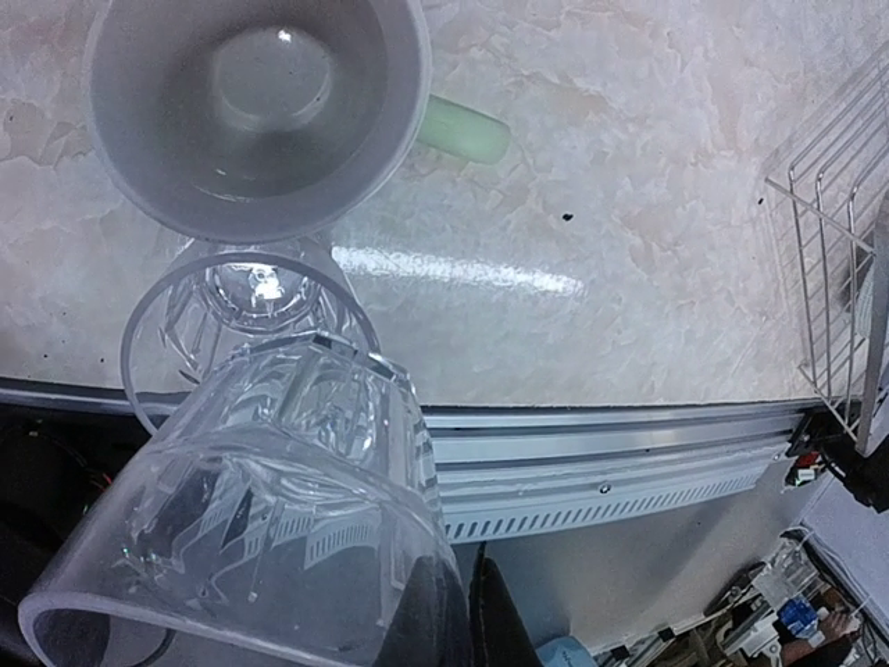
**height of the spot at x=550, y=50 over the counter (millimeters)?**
about 0 mm

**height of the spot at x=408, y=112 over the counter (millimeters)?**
about 99 mm

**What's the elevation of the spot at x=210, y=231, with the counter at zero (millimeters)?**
about 101 mm

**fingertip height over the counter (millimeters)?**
about 163 mm

